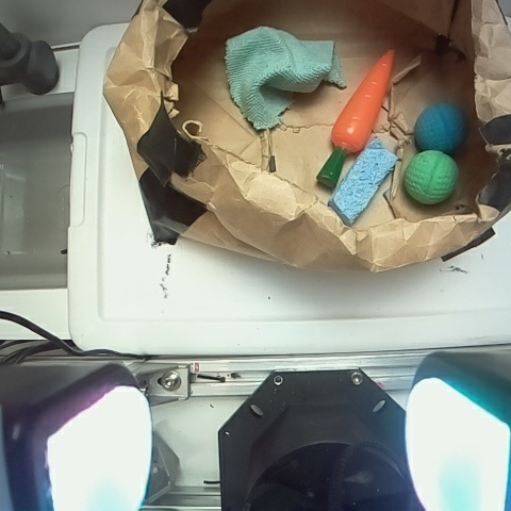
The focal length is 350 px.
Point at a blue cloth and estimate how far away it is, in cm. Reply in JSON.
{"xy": [277, 69], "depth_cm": 26.0}
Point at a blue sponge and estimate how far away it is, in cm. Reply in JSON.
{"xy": [363, 179], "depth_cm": 27.8}
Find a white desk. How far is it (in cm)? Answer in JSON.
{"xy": [317, 294], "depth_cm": 28.7}
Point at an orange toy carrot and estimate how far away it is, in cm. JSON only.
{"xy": [363, 102], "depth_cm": 28.1}
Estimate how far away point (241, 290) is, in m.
0.29
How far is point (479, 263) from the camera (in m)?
0.28
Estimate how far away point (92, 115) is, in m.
0.31
